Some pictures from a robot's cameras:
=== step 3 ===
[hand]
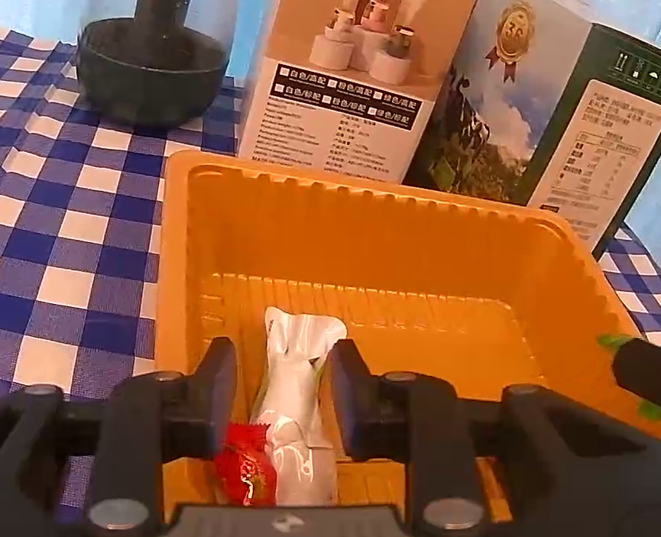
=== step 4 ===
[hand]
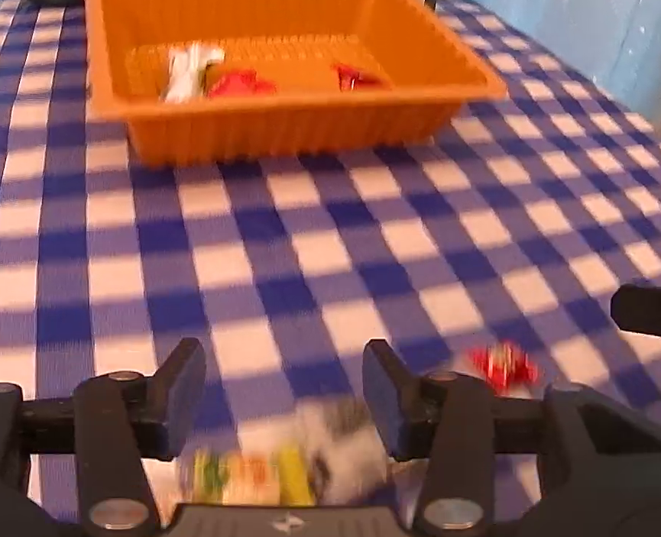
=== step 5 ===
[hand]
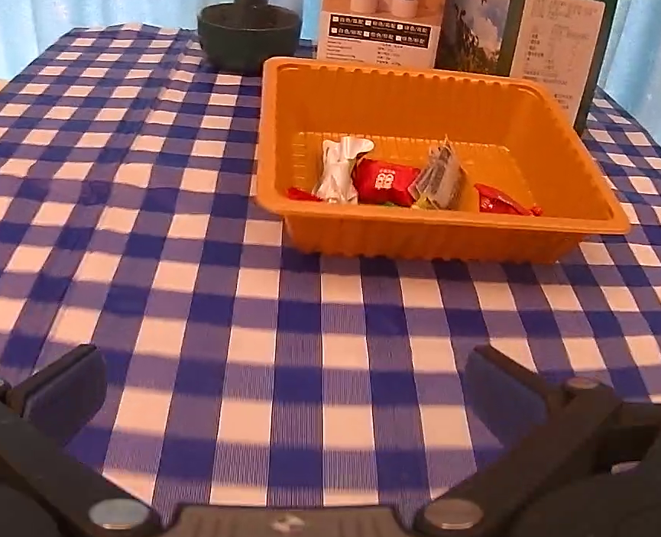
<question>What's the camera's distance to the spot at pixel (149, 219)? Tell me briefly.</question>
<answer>41.9 centimeters or so.</answer>
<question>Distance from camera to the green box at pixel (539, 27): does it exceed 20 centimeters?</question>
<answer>Yes</answer>
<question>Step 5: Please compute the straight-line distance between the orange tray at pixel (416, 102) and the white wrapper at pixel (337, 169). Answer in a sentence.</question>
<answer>They're about 12.8 centimeters apart.</answer>
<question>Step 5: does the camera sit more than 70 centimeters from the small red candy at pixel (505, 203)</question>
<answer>No</answer>
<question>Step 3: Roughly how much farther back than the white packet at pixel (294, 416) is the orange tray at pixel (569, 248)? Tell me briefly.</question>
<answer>Looks like 11.4 centimeters.</answer>
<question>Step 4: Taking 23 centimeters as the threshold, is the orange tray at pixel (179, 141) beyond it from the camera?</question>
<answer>Yes</answer>
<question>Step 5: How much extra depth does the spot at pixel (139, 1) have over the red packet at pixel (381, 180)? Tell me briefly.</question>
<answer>47.6 centimeters more distance.</answer>
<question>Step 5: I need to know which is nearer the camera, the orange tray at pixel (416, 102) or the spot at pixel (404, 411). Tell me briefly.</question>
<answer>The spot at pixel (404, 411).</answer>
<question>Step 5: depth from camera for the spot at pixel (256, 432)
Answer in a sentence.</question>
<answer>The camera is 30.0 centimeters from the spot at pixel (256, 432).</answer>
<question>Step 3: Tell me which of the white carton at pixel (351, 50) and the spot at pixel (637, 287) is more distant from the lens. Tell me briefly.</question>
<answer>The spot at pixel (637, 287), I'd say.</answer>
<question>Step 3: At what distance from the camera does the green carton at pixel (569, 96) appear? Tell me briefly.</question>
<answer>Roughly 33.1 centimeters.</answer>
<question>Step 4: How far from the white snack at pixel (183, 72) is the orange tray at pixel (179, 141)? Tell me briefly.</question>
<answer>approx 8.3 centimeters</answer>
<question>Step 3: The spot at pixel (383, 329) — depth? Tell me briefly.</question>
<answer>Somewhere near 34.0 centimeters.</answer>
